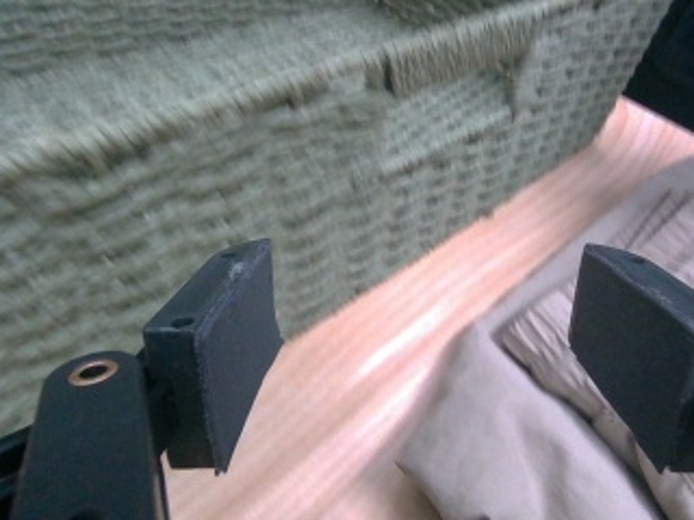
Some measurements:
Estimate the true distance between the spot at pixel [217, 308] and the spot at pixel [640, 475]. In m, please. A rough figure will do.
0.17 metres.
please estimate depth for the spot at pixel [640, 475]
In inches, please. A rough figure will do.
6 inches.
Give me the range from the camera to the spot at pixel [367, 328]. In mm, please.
219 millimetres.
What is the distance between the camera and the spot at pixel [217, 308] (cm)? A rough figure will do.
8 centimetres.
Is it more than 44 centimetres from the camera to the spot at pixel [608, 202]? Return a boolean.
False
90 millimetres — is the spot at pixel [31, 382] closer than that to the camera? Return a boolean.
False
